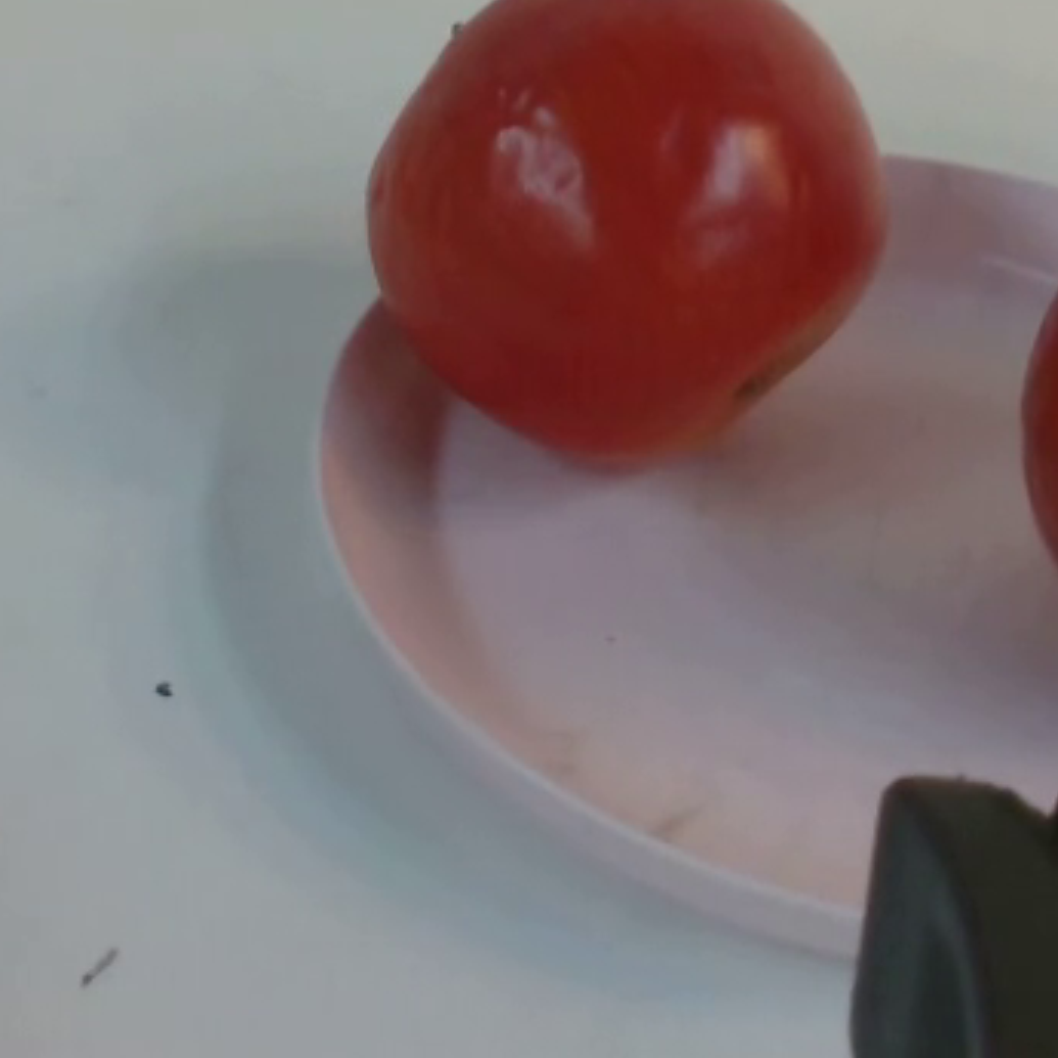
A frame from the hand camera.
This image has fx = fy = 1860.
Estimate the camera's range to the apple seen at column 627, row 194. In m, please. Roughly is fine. 0.27 m.
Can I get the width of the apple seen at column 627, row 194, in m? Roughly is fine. 0.08 m.
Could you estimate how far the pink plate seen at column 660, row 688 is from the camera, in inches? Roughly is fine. 11 in.
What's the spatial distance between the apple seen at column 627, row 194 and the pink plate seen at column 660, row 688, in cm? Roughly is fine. 8 cm.
